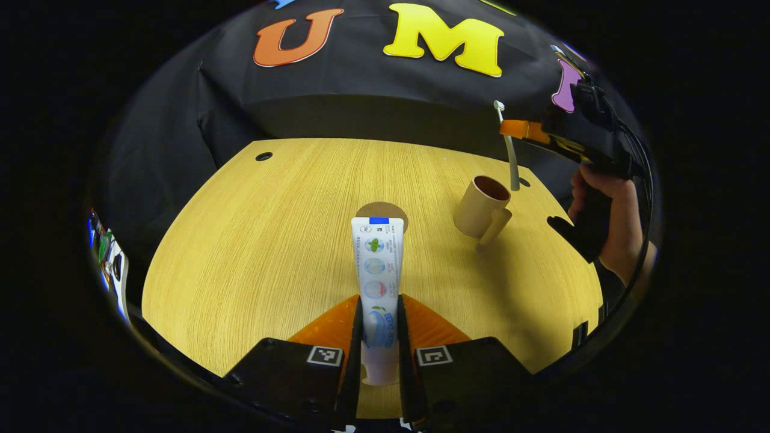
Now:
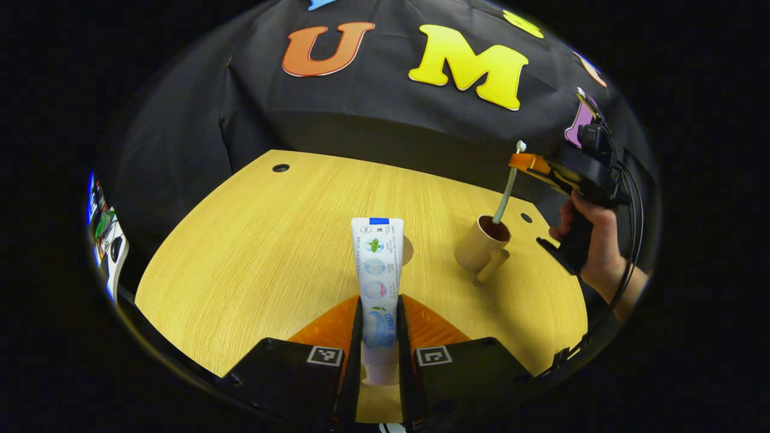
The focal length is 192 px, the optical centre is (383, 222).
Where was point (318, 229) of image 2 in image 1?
[305, 210]
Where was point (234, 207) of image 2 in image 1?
[220, 201]
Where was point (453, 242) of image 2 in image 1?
[450, 207]
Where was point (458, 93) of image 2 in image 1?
[436, 63]
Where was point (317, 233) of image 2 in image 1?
[304, 213]
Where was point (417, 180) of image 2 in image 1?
[405, 152]
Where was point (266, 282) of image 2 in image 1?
[257, 271]
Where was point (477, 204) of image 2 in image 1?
[471, 170]
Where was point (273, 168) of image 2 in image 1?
[256, 158]
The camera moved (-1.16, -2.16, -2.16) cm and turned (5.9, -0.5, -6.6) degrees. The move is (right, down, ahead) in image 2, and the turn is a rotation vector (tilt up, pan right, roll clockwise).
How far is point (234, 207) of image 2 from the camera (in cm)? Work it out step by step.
Match in image 1: (220, 201)
Lens distortion: too large to triangulate
Estimated depth ≈ 33.5 cm
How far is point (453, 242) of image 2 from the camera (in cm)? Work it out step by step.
Match in image 1: (450, 207)
Lens distortion: small
With the camera's turn undone = (450, 207) rotated by (-5.9, 0.5, 6.6) degrees = (452, 235)
Disparity in y = 235 − 242 = -7 px, too small to triangulate
Estimated depth ≈ 37.6 cm
